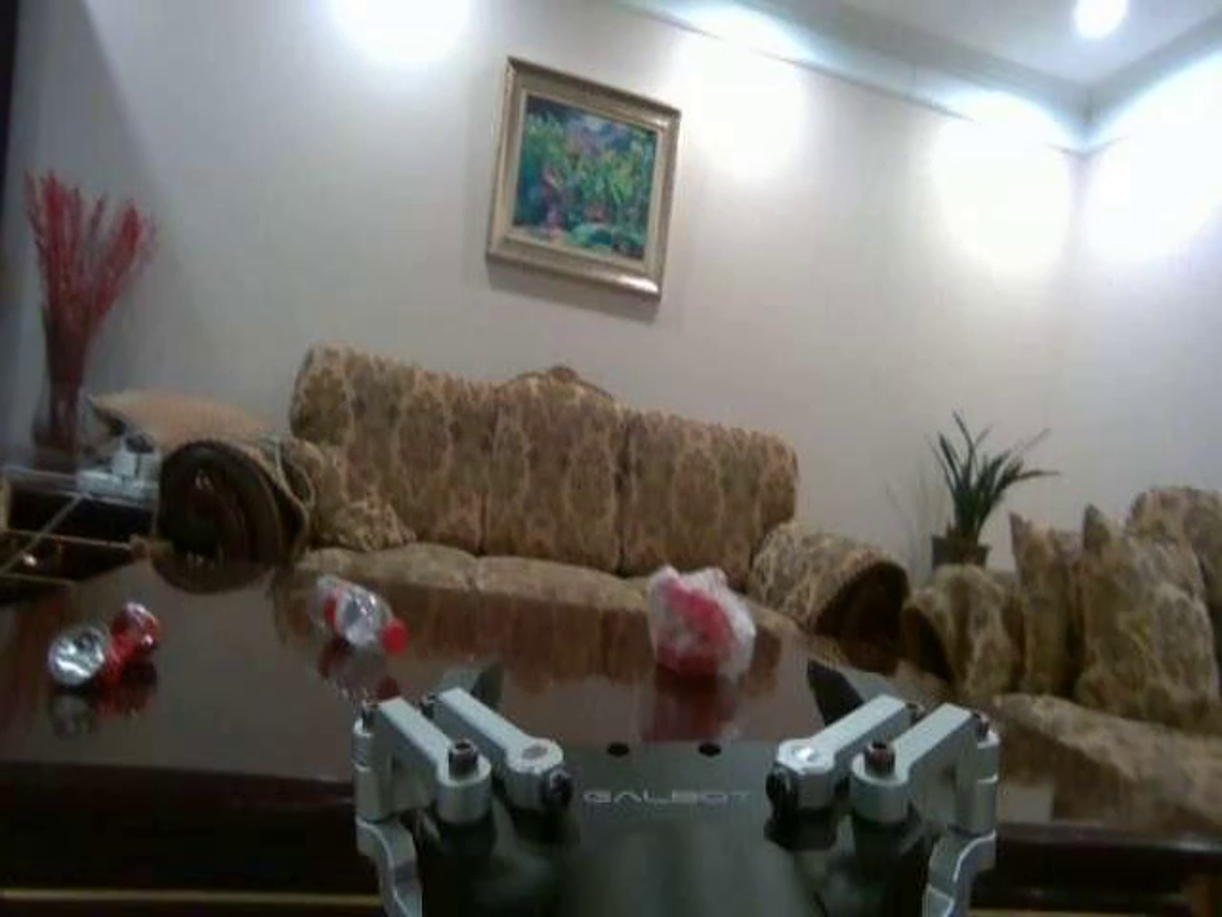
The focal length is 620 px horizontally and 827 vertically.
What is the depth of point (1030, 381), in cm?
329.4
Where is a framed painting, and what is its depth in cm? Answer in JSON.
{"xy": [583, 191], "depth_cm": 280.1}
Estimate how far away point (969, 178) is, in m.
3.197
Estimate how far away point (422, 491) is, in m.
2.356
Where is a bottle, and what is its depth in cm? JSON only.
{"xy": [354, 612], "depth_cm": 95.0}
